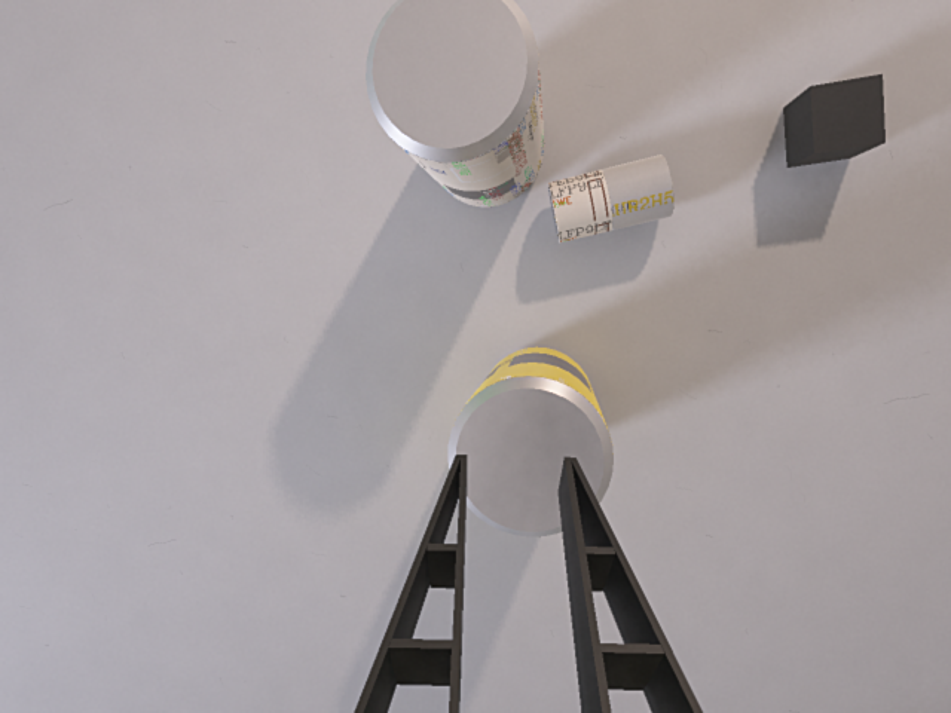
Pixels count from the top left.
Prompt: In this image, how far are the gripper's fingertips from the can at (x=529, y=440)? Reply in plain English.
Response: 7.3 centimetres.

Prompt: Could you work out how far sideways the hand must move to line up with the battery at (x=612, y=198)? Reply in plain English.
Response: Approximately 5.8 centimetres to the right.

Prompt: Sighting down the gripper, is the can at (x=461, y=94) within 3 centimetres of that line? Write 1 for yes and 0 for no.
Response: 0

